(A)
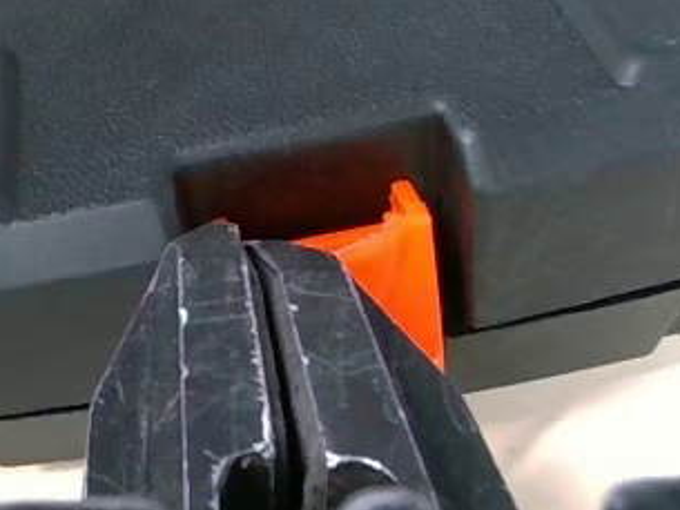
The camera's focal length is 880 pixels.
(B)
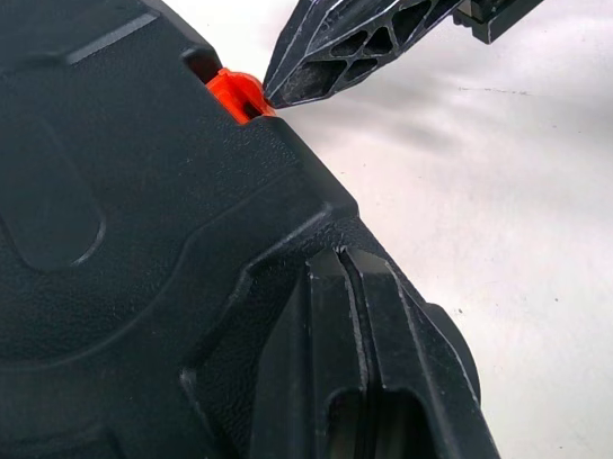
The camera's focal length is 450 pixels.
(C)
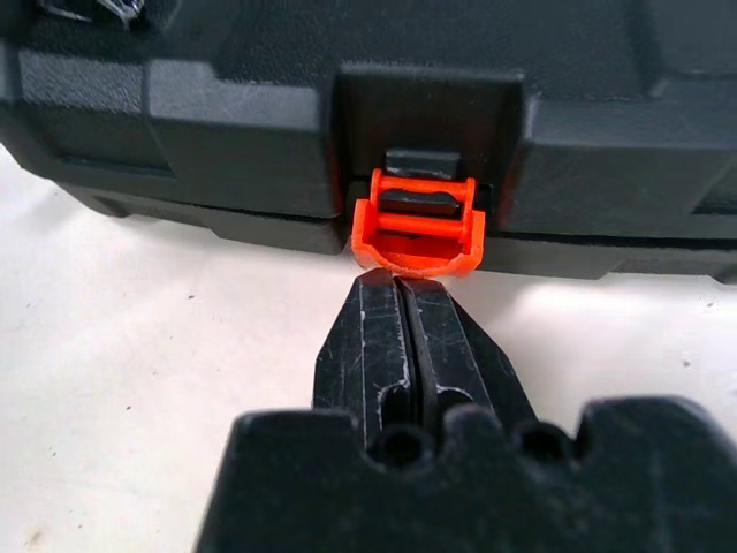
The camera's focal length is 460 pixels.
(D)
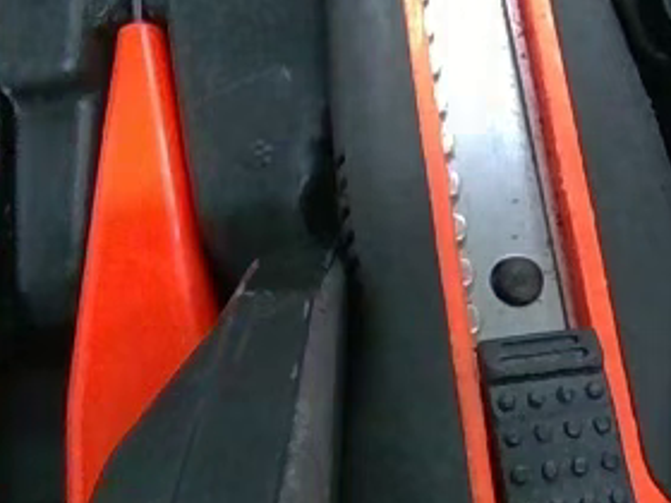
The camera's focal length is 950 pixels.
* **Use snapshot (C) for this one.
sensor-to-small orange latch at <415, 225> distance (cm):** 10.3
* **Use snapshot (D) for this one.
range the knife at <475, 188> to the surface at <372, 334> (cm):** 2.1
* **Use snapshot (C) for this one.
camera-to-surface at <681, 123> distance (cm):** 7.4
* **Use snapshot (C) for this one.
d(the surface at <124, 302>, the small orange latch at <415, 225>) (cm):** 8.8
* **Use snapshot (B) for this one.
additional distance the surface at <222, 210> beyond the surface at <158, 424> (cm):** 2.2
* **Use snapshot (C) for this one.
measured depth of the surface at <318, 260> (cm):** 13.3
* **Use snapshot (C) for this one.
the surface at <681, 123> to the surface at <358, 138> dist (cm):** 5.7
